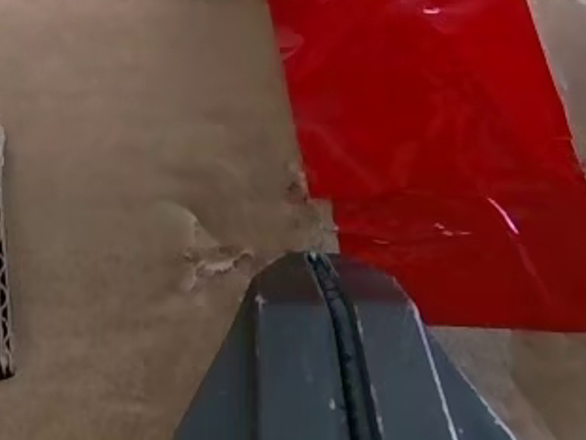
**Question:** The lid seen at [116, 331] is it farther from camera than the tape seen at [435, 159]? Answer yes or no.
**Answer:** no

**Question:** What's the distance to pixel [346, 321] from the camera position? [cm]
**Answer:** 7.4 cm

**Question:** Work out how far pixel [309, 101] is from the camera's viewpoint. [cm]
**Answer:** 12.3 cm

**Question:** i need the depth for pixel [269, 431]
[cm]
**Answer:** 6.1 cm

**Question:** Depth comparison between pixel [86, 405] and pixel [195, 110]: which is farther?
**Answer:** pixel [195, 110]

